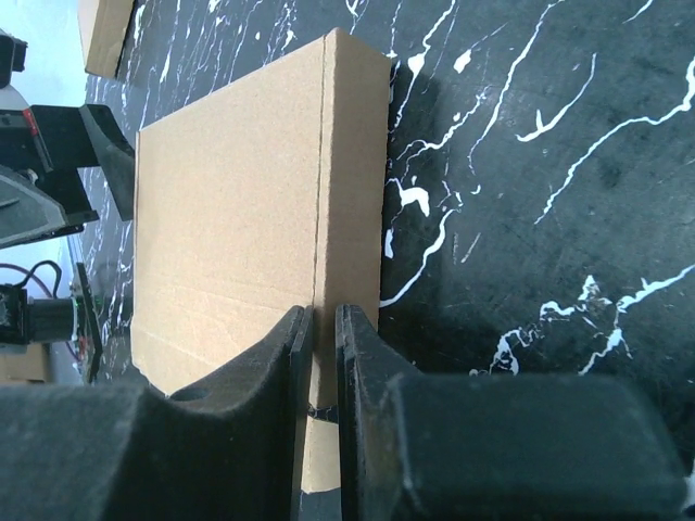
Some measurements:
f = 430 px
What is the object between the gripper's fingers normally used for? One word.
Packaging
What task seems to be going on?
Robot grippers seem to be handling a cardboard box on a table.
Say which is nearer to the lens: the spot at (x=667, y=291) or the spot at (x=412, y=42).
The spot at (x=667, y=291).
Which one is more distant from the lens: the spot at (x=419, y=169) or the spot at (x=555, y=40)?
The spot at (x=419, y=169).
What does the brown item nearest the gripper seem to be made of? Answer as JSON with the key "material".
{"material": "cardboard"}
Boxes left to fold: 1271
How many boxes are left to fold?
There are 1271 boxes left to fold.
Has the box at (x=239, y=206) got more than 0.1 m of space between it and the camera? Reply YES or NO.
YES.
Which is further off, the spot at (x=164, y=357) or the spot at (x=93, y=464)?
The spot at (x=164, y=357).
